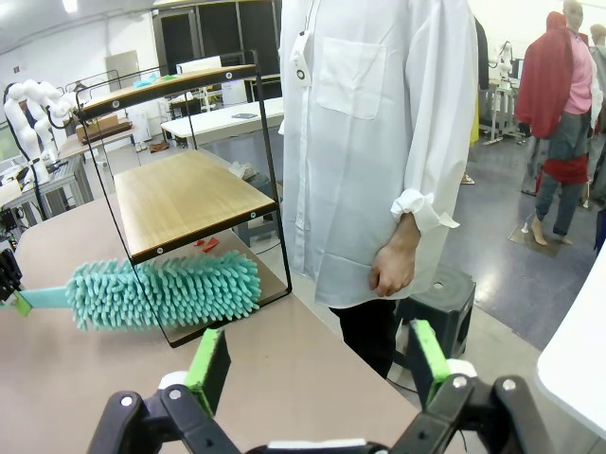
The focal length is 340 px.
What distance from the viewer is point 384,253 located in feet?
1.897

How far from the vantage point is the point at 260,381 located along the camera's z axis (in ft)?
1.309

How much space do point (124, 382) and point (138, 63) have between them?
20.747 feet

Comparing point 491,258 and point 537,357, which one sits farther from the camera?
point 491,258

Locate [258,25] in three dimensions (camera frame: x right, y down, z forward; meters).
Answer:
(-0.915, -4.214, 5.883)

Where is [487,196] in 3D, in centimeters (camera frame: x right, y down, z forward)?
(154.4, -33.1, 257.7)

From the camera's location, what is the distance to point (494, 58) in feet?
11.722

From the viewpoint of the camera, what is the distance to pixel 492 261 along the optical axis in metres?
1.839

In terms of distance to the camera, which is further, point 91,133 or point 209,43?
point 209,43

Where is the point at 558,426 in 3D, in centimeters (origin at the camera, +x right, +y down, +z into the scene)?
(97.0, 72.8, 88.1)

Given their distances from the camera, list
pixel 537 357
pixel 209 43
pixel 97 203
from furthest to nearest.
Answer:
pixel 209 43, pixel 537 357, pixel 97 203

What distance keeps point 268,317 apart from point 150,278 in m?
0.182

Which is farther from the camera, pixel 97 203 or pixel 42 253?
pixel 97 203

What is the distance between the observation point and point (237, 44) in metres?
5.890

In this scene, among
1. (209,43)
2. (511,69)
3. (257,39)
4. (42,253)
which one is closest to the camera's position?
(42,253)

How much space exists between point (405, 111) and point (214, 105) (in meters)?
5.467

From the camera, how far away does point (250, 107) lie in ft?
7.220

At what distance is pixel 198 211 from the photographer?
458mm

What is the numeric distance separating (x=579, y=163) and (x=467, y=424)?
2.212m

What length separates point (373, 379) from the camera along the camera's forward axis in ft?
1.263

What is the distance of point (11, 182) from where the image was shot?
1745 mm

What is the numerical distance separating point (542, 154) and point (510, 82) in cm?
182.5

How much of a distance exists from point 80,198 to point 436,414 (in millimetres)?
2578
